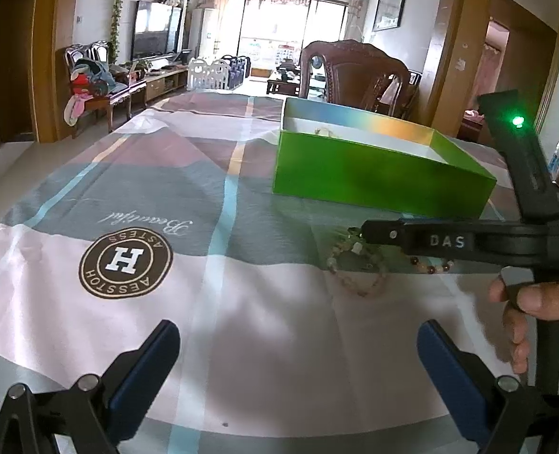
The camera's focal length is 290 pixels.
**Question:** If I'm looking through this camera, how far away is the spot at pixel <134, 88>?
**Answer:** 2831 millimetres, roughly.

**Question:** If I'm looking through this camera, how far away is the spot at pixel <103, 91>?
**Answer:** 2264 millimetres, roughly.

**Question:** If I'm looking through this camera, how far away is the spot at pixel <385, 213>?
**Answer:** 320 millimetres, roughly.

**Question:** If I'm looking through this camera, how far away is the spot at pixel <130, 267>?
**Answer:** 203 millimetres, roughly.

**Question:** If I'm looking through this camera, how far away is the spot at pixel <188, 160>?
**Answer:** 361 millimetres, roughly.

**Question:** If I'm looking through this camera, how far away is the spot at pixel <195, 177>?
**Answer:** 327 millimetres, roughly.

